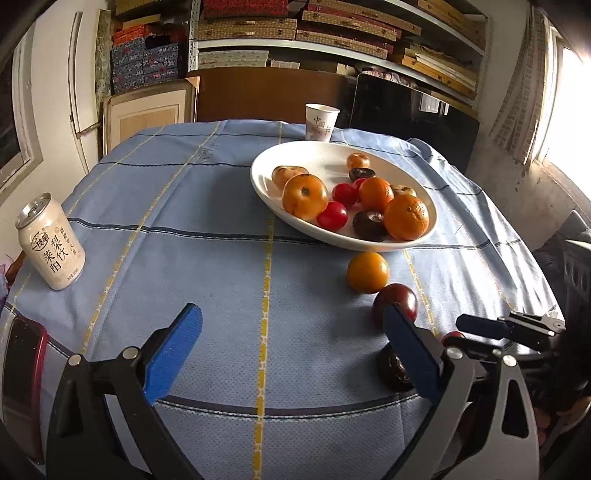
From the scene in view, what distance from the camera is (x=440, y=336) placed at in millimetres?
171

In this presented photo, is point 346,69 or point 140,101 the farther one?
point 346,69

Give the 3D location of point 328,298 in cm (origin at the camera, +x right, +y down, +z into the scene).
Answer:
(3.2, 4.8, 19.4)

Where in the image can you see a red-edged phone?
(22, 369)

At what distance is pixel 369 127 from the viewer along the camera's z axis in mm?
1119

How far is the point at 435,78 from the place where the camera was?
91.7 cm

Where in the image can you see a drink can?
[51, 243]

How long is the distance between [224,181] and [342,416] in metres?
0.314

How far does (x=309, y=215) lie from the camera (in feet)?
0.688

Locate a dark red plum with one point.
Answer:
(394, 304)

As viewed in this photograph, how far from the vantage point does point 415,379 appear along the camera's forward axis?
0.069m

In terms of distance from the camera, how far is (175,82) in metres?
0.897

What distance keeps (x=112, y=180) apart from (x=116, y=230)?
0.144 meters

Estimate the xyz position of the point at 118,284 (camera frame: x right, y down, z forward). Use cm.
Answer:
(-16.8, 4.0, 17.1)

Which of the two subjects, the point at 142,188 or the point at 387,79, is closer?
the point at 142,188

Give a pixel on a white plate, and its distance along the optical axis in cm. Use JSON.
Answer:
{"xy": [266, 162], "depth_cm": 30.4}

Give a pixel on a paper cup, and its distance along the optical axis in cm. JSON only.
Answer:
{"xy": [320, 122], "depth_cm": 41.9}

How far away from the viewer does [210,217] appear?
0.828 feet

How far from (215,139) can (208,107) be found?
0.866 metres

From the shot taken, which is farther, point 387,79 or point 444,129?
point 444,129

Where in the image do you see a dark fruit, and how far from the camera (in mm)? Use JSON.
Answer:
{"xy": [393, 369], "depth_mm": 133}

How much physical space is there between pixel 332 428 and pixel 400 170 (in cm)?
37.3

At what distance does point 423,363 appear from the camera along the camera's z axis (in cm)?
6.7
